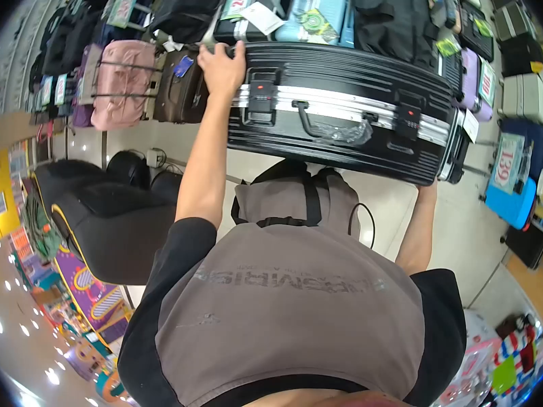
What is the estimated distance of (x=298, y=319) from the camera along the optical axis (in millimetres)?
181

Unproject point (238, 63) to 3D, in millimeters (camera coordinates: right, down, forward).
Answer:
(-68, -285, 355)

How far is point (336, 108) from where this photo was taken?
368mm

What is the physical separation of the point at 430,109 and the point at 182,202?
50.8 centimetres

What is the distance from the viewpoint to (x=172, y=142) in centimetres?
188.1

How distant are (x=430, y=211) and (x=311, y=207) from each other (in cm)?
34.0

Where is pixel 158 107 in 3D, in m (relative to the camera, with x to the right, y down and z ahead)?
(-0.611, -0.520, 0.926)

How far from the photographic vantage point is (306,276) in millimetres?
244

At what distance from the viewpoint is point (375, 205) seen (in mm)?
1379

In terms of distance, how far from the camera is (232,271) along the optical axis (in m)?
0.24

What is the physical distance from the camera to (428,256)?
0.39m

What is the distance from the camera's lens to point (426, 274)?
28.5 centimetres

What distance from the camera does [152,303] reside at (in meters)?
0.18

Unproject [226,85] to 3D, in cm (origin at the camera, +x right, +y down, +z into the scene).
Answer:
(-8.9, -23.3, 36.1)

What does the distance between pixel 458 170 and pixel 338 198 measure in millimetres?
756

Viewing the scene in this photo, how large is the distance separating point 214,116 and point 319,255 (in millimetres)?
298

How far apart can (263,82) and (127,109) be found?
857 millimetres
